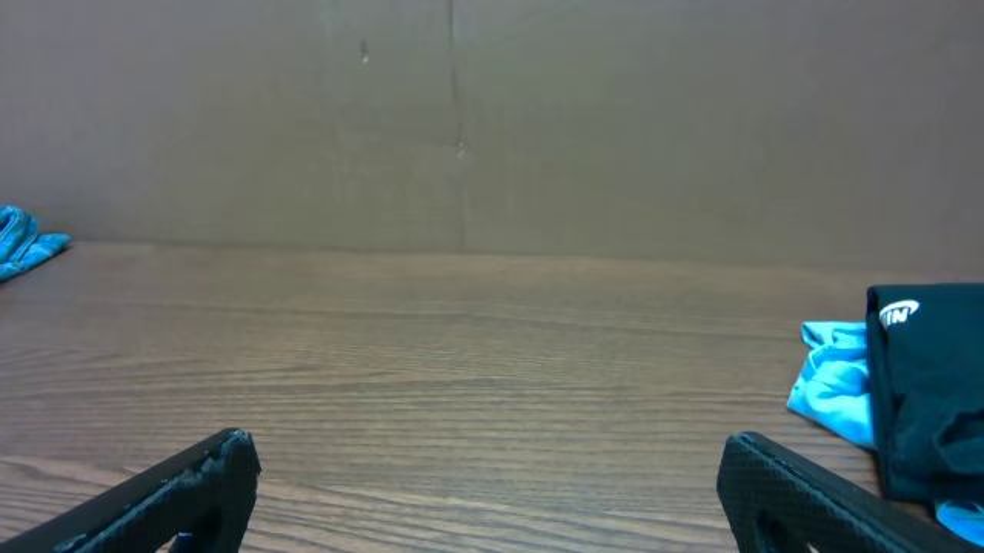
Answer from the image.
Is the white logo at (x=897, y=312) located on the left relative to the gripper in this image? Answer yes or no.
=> no
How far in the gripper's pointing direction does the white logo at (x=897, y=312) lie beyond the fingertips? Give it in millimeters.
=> 239 millimeters more.
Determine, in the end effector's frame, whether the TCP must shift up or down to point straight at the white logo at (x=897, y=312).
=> Go down.
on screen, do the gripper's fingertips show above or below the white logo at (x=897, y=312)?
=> The gripper's fingertips appear below the white logo at (x=897, y=312) in the picture.
